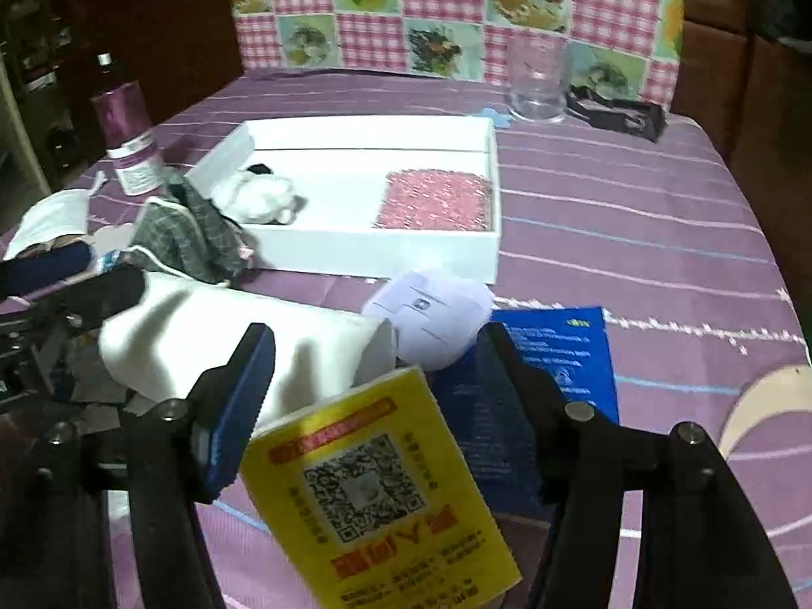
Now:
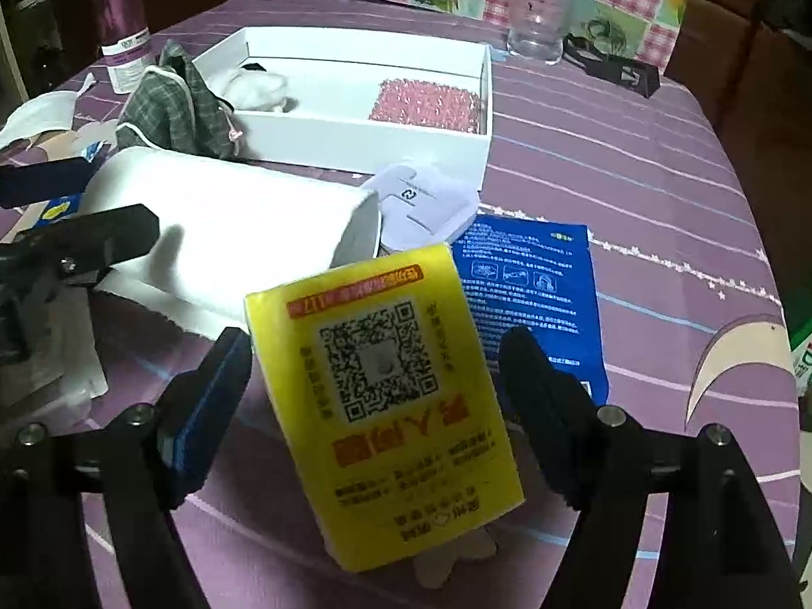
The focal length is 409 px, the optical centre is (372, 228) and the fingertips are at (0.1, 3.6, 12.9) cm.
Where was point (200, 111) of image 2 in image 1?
[207, 234]
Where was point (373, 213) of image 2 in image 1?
[381, 336]
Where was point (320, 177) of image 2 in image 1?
[328, 297]
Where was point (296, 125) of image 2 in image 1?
[305, 238]
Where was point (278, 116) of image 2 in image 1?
[286, 228]
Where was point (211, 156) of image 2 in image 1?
[223, 277]
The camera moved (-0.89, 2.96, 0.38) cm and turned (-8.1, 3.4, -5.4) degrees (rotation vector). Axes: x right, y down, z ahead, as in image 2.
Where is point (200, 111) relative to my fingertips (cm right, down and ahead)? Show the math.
Same point in image 1: (207, 234)
Lens distortion: too large to triangulate
Estimated depth ~ 21.2 cm
Right of the camera ~ -9.9 cm
Down from the camera ~ -6.7 cm
Offset = (right, down, depth) - fingertips = (-9.9, -6.7, 21.2) - (0.1, 3.6, 12.9) = (-10.0, -10.3, 8.3) cm
Would the fingertips close on that exact spot? no
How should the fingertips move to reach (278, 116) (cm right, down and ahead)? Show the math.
Same point in image 1: (286, 228)
Lens distortion: too large to triangulate
Estimated depth ~ 24.7 cm
Right of the camera ~ -6.0 cm
Down from the camera ~ -7.1 cm
Offset = (right, down, depth) - fingertips = (-6.0, -7.1, 24.7) - (0.1, 3.6, 12.9) = (-6.1, -10.7, 11.8) cm
Would the fingertips close on that exact spot? no
